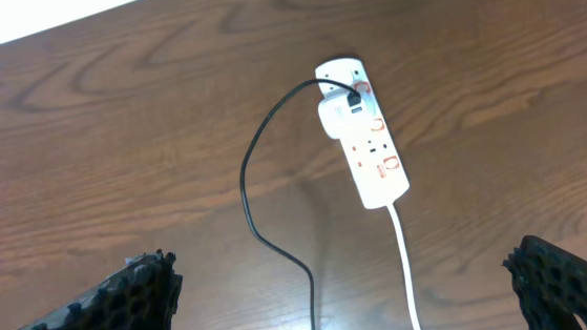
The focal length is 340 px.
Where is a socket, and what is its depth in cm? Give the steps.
Location: (372, 156)
Endpoints: (340, 140), (385, 122)
Apparent size = √((385 − 340)² + (140 − 122)²) = 48 px
Actual size ≈ 6.5 cm
Depth = focal length × actual size / apparent size = 340 × 6.5 / 48 = 46.0 cm
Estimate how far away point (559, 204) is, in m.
0.453
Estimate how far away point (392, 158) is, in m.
0.449
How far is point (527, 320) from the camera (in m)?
0.084
